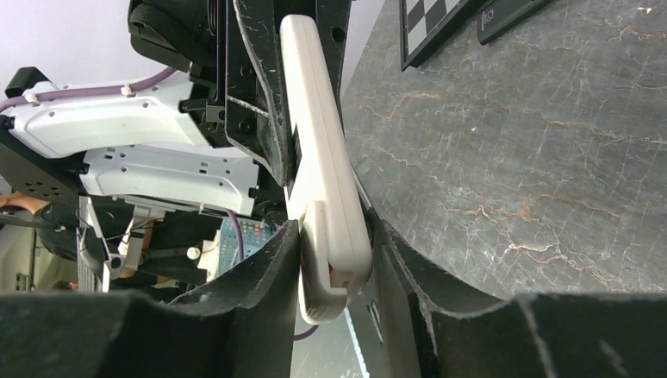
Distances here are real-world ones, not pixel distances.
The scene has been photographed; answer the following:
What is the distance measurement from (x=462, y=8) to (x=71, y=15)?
611 millimetres

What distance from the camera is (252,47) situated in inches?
6.79

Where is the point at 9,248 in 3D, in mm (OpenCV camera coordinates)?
(-3739, 679, 4356)

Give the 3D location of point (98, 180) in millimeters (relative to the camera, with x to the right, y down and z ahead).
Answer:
(-270, -10, 431)

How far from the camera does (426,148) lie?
1.378 feet

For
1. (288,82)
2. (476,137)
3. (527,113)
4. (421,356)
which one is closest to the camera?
(421,356)

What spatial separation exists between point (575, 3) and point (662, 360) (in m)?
0.34

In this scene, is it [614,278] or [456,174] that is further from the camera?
[456,174]

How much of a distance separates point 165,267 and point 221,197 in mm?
1119

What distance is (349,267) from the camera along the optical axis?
0.11 m

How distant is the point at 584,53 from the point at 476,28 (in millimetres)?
121

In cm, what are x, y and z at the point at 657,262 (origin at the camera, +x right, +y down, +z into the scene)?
(17.7, 4.0, 19.8)

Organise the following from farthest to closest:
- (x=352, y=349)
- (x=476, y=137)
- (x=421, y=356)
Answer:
(x=352, y=349)
(x=476, y=137)
(x=421, y=356)

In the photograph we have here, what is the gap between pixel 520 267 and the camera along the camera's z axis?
27.5cm

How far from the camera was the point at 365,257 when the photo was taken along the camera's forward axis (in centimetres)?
11.4

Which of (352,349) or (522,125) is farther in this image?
(352,349)

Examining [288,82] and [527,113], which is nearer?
[288,82]

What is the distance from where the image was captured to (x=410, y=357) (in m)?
0.07

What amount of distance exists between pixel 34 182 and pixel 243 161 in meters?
0.22

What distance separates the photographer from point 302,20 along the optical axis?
17.4cm

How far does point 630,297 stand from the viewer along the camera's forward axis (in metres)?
0.03

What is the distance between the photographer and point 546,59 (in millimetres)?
293

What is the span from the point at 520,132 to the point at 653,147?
9.9 centimetres
